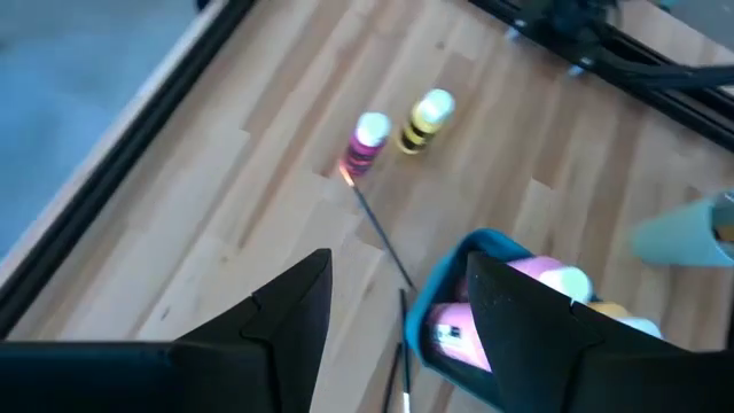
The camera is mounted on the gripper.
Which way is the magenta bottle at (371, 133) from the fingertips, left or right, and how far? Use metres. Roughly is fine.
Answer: 0.01m left
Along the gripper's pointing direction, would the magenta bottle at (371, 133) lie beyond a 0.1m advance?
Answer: yes
